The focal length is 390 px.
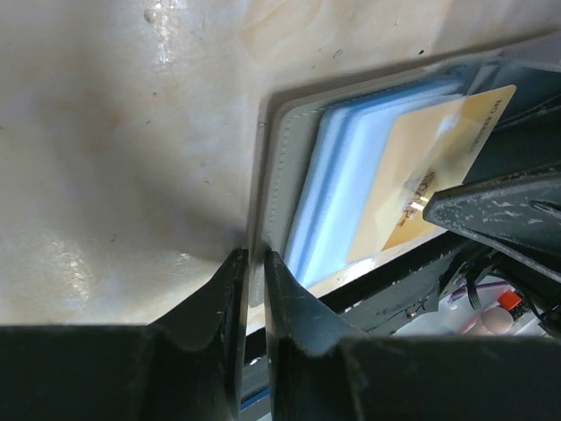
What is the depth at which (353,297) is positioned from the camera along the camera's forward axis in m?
0.276

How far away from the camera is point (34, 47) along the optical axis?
0.065 m

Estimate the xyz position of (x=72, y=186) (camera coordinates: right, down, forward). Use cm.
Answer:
(-4.9, -0.6, 8.7)

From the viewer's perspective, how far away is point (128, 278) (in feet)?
0.394

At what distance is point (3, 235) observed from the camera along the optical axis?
8.5cm

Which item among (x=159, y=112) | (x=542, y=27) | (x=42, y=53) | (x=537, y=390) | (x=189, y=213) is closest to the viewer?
(x=537, y=390)

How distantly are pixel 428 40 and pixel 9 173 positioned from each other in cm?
12.6

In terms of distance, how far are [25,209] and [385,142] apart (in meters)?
0.108

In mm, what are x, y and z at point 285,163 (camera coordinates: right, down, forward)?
(1, -15, 125)

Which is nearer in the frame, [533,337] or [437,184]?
[533,337]

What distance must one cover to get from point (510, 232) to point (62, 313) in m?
0.161

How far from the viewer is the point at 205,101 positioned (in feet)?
0.307

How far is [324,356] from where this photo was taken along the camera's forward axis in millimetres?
42

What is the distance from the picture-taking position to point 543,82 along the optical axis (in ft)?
0.546

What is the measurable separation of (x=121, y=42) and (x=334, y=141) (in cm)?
7.1

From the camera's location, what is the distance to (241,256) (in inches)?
5.29

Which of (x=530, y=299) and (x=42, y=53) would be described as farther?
(x=530, y=299)

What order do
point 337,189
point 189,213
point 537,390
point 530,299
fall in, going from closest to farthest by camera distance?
point 537,390, point 189,213, point 337,189, point 530,299

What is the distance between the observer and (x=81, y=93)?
0.246ft

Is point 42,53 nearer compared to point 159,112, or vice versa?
point 42,53

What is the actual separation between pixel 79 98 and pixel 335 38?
2.64 inches

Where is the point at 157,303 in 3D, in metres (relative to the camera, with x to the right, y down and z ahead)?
(-0.045, 0.034, 0.138)
